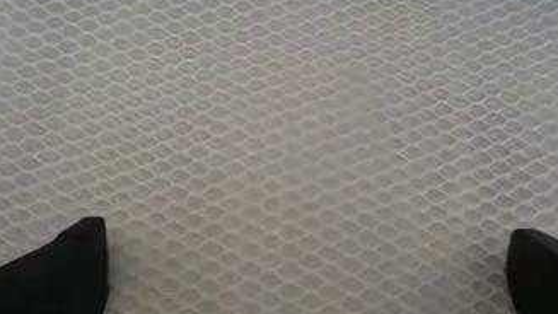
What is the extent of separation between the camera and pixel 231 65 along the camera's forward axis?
13.6 cm

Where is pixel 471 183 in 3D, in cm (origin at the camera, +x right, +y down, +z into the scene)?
(4.4, 0.6, 12.7)

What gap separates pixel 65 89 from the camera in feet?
0.430

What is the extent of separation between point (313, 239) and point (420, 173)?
0.030m

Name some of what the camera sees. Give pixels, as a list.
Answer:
- mesh [292,91]

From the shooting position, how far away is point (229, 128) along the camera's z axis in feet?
0.424

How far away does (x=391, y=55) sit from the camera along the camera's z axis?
0.139 metres

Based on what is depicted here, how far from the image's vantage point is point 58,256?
86 millimetres

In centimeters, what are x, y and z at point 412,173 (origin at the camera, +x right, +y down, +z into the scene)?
(3.0, 0.4, 12.7)

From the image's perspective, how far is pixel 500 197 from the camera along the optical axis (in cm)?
12.6

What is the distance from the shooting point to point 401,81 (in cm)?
13.6

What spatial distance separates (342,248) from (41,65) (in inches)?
3.31

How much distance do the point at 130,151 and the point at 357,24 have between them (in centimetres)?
6.5

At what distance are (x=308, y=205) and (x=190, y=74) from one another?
43mm

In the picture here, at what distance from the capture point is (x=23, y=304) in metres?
0.072
